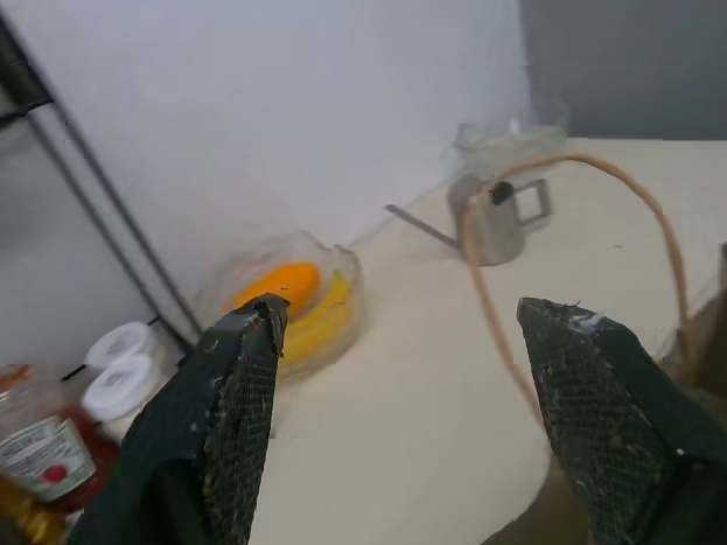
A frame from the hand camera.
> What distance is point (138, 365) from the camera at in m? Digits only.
0.357
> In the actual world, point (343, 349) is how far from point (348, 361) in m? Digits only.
0.019
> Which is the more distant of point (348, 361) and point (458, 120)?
point (458, 120)
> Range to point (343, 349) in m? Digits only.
0.459
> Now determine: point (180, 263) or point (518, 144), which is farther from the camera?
point (518, 144)
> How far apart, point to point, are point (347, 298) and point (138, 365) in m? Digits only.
0.199
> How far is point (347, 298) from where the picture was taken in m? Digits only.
0.465
